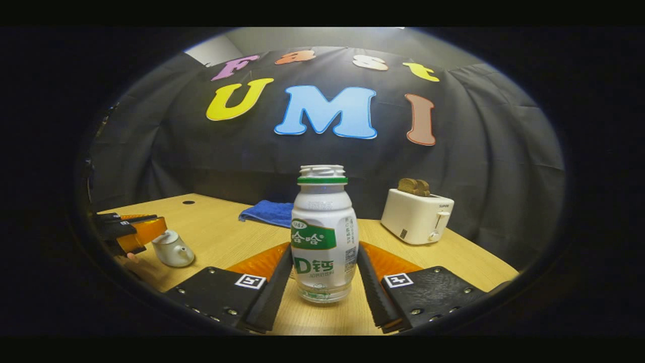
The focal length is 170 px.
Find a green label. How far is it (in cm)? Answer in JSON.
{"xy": [323, 237], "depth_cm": 11.5}
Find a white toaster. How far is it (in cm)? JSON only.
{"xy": [417, 217], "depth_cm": 34.0}
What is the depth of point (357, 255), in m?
0.136
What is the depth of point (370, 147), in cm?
52.3
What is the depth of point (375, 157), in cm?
52.8
